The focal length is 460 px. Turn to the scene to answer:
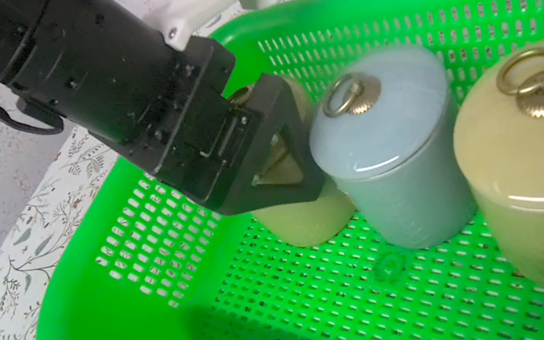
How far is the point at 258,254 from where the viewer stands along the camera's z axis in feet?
1.178

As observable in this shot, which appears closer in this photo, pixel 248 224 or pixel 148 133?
pixel 148 133

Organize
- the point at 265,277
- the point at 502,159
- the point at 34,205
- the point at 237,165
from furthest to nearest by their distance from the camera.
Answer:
the point at 34,205
the point at 265,277
the point at 237,165
the point at 502,159

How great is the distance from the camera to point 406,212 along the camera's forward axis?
0.243m

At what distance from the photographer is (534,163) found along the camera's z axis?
16.4cm

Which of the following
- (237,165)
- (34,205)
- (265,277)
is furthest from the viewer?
(34,205)

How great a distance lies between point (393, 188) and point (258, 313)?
15.3cm

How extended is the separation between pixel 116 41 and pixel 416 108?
0.138 metres

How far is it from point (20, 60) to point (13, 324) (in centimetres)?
42.5

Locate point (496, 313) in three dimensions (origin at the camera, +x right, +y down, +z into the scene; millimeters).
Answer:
(123, 73, 228)

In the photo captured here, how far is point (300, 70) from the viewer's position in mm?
356

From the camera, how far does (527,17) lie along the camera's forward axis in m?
0.233

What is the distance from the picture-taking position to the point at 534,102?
0.170 meters

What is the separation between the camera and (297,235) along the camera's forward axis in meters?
0.317

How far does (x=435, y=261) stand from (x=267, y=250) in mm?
136

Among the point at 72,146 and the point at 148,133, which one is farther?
the point at 72,146

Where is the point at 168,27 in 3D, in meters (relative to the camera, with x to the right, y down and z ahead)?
(-0.047, -0.062, 0.237)

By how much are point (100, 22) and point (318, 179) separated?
0.135 meters

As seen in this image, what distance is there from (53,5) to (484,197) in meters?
0.184

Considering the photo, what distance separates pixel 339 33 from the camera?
1.021ft

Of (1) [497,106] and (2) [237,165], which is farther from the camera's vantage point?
(2) [237,165]

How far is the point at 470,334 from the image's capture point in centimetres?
23.0

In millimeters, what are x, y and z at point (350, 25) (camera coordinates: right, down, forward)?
(53, -86, 303)
